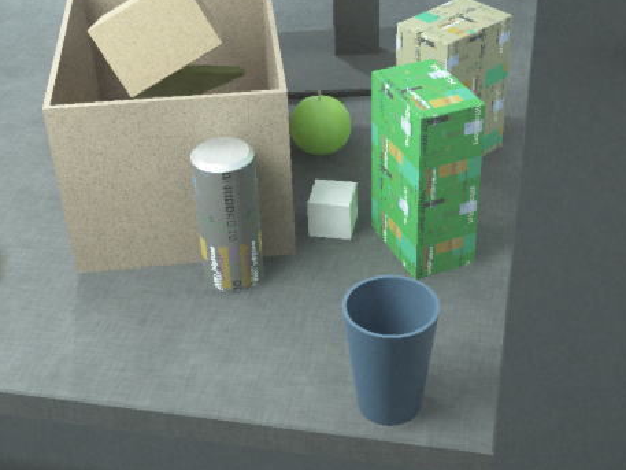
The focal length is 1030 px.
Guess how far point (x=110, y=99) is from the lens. around 1.181 meters
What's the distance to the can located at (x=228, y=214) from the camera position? around 0.867 meters
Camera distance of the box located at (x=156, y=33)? around 0.877 meters
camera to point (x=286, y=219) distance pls around 0.942 meters
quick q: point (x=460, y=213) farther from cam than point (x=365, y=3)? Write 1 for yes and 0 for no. 0
